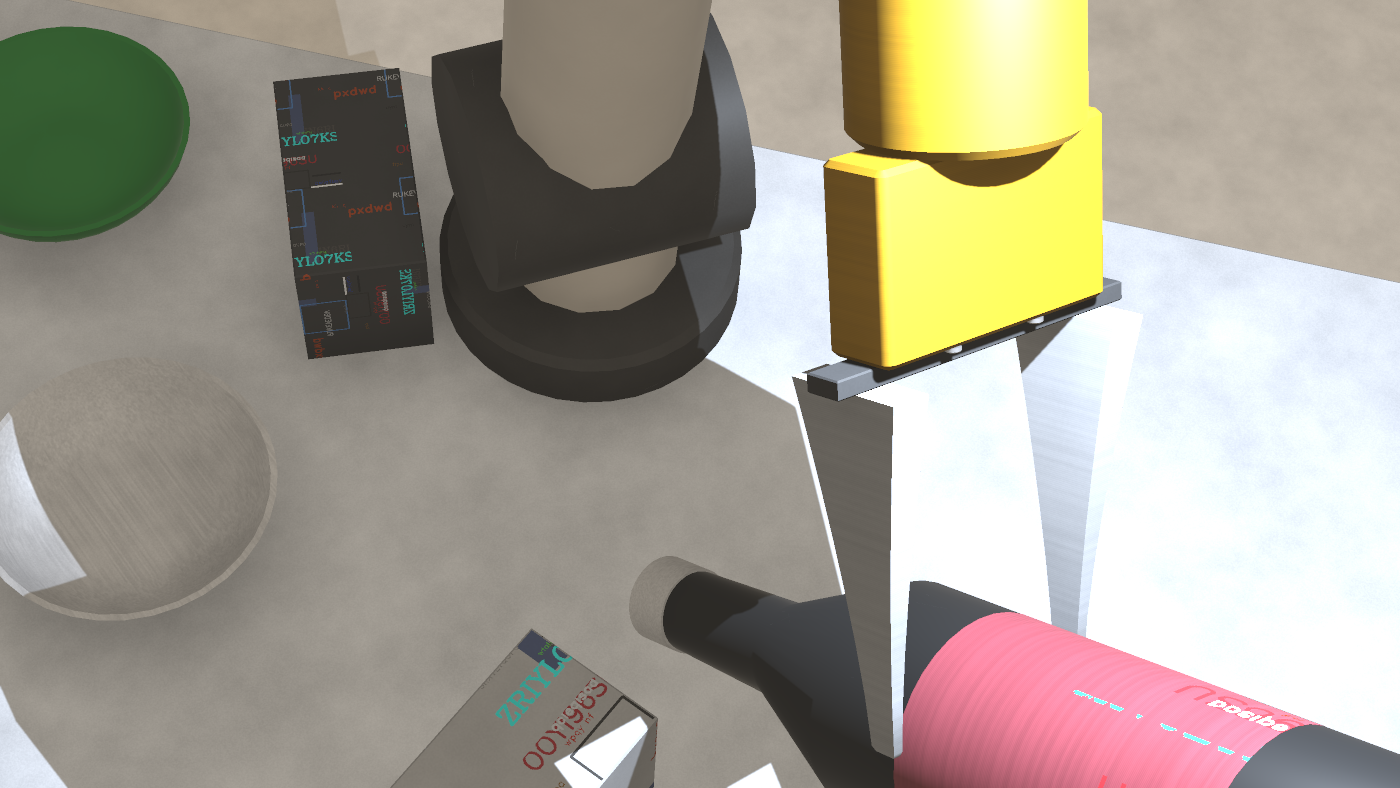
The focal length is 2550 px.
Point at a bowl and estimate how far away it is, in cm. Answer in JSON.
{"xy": [84, 132], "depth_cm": 126.9}
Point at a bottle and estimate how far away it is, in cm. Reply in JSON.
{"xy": [991, 697], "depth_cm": 73.1}
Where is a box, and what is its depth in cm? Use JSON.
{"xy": [353, 213], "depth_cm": 116.9}
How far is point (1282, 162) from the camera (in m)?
2.313
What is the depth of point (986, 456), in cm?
119.6
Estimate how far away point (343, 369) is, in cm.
120.7
